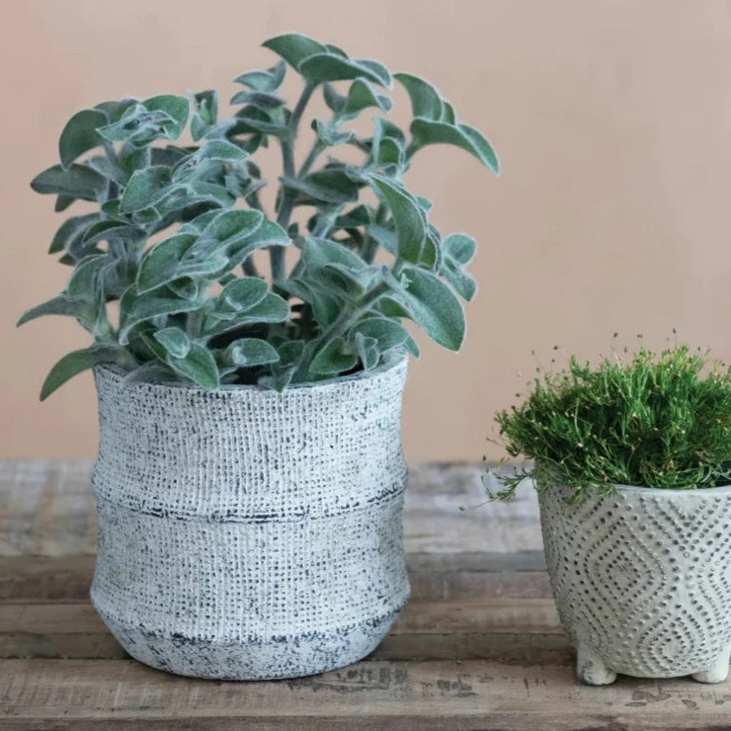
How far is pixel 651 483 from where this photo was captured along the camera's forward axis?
82 centimetres

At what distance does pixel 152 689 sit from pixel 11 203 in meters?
1.05

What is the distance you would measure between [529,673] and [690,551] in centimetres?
14

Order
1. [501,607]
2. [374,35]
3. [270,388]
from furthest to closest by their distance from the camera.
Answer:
[374,35] > [501,607] > [270,388]

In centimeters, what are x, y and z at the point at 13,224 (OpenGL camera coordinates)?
(-44, 18, -179)

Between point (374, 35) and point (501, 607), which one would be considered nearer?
point (501, 607)

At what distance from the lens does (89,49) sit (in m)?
1.72

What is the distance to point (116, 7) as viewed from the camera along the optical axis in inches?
67.0

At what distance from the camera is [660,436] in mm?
821

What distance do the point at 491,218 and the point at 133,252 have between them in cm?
102

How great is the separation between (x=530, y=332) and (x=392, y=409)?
99 cm

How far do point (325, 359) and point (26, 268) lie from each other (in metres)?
1.06

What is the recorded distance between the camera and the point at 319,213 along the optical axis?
940mm

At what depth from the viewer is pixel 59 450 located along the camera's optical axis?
192 centimetres

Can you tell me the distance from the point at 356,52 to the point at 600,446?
3.33ft

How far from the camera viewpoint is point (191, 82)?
174 cm

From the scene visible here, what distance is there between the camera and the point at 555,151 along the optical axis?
1.77 metres

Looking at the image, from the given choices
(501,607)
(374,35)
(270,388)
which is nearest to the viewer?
(270,388)

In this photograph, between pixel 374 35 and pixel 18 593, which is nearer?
pixel 18 593

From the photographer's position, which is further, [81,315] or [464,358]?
[464,358]

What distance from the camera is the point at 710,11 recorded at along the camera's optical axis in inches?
68.5

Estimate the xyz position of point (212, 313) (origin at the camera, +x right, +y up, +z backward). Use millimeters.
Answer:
(-86, 29, -805)

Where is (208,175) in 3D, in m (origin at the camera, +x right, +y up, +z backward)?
(-0.09, 0.11, -0.86)
